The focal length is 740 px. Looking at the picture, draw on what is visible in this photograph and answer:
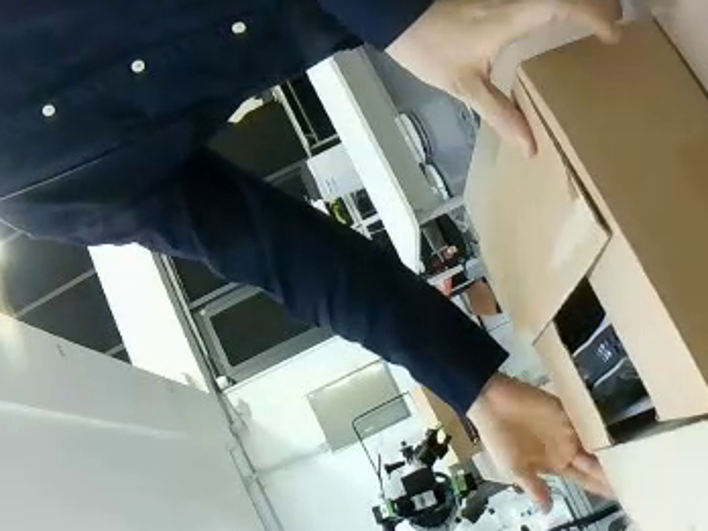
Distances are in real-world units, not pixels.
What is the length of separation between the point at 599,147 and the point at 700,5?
0.360 ft

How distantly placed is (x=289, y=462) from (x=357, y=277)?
17.790 ft

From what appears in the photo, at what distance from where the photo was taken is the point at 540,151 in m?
0.47

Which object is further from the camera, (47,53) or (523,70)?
(47,53)

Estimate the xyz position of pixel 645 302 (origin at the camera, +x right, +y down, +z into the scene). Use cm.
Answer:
(16.7, 1.9, 40.2)

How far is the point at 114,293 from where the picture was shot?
228.32 inches

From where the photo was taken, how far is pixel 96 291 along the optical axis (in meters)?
5.73

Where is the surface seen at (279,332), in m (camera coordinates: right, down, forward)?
(-0.623, 0.550, 6.119)

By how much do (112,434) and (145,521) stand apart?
568mm

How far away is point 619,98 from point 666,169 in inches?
2.07

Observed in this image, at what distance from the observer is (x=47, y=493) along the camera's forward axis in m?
3.12

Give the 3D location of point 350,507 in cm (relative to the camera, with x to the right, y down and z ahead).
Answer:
(-5.0, 194.0, 573.1)

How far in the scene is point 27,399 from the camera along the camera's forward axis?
11.276 ft

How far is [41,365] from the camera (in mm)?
3776

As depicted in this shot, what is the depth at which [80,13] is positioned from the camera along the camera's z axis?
524 mm

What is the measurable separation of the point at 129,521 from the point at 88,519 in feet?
1.36

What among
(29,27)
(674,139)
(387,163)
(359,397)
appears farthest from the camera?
(359,397)

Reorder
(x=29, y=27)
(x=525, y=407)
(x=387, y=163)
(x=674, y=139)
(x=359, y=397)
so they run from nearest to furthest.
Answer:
(x=674, y=139)
(x=29, y=27)
(x=525, y=407)
(x=387, y=163)
(x=359, y=397)

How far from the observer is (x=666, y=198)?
1.308 feet

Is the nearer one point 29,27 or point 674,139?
point 674,139

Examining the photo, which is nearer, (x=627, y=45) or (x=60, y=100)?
(x=627, y=45)

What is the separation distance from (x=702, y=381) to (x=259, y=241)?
474 mm

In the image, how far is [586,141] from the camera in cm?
41.2
